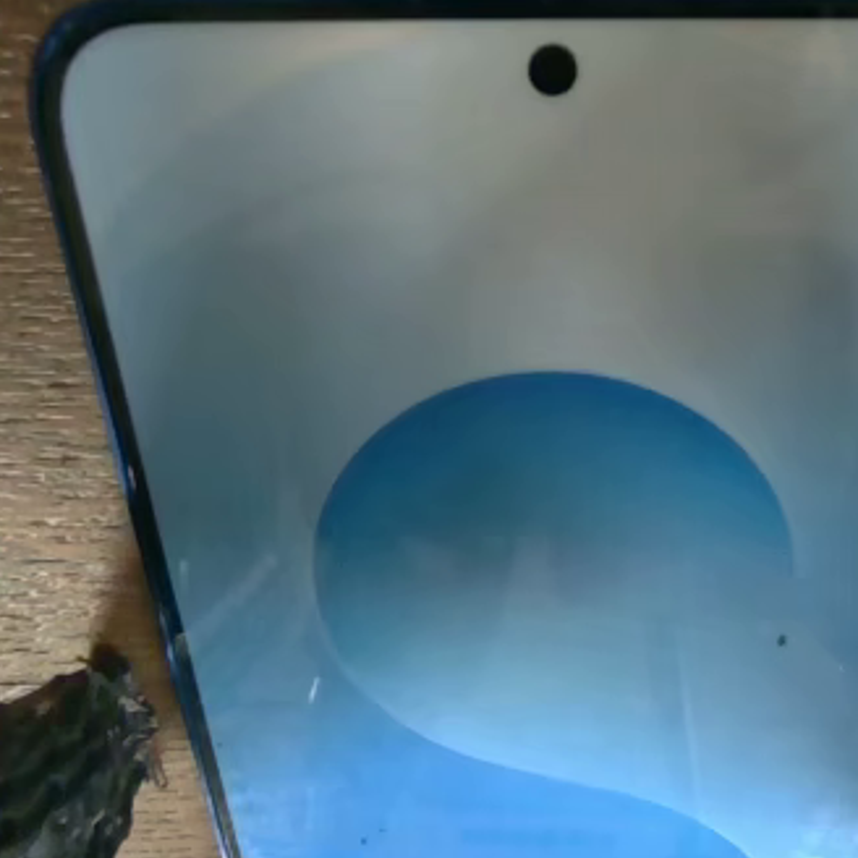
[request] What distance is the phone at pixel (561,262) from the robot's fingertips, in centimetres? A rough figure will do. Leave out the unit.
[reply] 5
